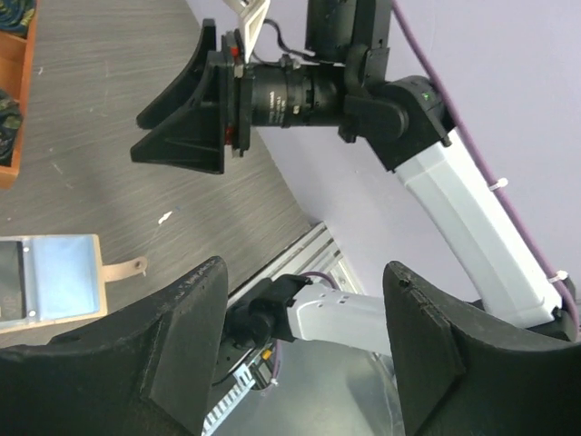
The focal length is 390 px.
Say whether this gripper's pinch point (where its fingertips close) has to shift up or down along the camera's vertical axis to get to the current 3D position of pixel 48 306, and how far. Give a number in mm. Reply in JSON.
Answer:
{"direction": "down", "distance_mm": 79}

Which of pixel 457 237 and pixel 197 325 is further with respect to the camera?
pixel 457 237

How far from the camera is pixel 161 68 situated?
668 mm

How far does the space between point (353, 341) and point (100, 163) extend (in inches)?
16.07

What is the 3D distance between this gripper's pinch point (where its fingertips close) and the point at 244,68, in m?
0.207

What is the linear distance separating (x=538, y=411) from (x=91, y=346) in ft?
0.232

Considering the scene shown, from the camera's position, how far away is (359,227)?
79.5 cm

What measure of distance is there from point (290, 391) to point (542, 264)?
45.5 cm

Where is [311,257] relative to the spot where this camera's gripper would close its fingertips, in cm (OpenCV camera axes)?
(3.9, 6.0, 63.4)

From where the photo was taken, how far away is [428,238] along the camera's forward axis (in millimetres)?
716

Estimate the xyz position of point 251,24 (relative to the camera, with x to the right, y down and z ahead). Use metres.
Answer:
(-0.029, -0.149, 0.304)

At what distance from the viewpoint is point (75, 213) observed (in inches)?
19.86

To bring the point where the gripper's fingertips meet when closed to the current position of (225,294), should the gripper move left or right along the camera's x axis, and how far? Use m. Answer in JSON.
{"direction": "left", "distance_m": 0.030}

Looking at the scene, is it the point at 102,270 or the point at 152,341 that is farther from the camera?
the point at 102,270

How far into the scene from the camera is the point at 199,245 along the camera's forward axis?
615 mm

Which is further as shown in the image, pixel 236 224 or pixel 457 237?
pixel 236 224

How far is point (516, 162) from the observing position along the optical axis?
0.588m

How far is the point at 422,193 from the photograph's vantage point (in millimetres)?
331

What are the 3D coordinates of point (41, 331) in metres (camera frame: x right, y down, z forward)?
(-0.273, 0.124, 0.440)

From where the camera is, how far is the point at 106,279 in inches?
19.78

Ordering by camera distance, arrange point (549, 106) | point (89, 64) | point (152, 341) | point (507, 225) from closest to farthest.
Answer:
point (152, 341) < point (507, 225) < point (549, 106) < point (89, 64)

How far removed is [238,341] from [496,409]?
55.6 centimetres

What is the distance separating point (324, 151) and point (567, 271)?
18.39 inches

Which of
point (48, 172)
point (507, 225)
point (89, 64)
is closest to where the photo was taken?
point (507, 225)

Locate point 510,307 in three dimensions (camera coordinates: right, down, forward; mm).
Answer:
(195, 79, 335)

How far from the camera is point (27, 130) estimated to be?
19.49 inches

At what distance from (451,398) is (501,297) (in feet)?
0.998
